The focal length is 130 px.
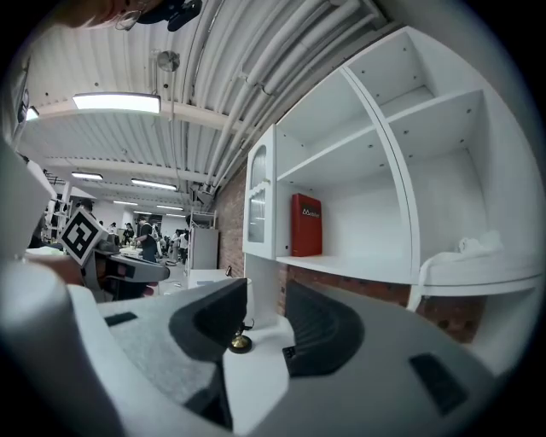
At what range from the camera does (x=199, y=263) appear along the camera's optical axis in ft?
7.411

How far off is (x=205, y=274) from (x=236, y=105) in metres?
2.180

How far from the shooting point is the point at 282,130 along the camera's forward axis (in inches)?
23.30

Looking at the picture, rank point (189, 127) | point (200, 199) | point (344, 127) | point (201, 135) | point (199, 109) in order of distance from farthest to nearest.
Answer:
point (200, 199) > point (201, 135) > point (189, 127) > point (199, 109) > point (344, 127)

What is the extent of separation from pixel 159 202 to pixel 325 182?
5187mm

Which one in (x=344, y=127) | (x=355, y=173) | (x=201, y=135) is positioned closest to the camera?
(x=355, y=173)

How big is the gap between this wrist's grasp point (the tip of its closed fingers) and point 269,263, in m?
0.708

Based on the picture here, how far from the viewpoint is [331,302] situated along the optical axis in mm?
66

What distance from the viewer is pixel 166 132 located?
4.941 ft

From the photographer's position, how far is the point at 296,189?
571 millimetres

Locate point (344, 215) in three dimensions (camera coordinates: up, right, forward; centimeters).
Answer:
(1.2, 31.2, 49.5)

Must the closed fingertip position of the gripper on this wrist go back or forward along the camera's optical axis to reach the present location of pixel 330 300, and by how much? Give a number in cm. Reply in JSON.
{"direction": "back", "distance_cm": 3.9}

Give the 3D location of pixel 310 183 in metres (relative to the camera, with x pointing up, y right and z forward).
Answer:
(0.150, 0.176, 0.523)

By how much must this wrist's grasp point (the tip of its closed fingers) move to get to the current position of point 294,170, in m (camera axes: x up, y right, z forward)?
(0.223, 0.096, 0.328)

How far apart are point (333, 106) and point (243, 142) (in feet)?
4.681

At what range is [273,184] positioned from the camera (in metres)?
0.515

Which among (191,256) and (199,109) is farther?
(191,256)

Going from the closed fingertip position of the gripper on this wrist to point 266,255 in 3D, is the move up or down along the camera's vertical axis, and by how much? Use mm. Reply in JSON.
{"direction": "down", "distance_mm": 94}

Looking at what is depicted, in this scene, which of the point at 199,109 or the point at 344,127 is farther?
the point at 199,109

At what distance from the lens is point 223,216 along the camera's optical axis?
97.31 inches

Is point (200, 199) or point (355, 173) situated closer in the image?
point (355, 173)

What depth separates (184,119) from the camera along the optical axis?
46.07 inches

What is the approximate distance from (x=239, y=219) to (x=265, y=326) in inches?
51.35

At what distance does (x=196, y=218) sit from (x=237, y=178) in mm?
1740

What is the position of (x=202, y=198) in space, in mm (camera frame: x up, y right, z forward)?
(565, -1896, 3396)

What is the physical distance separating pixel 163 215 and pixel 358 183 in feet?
17.975

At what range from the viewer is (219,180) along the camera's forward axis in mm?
2425
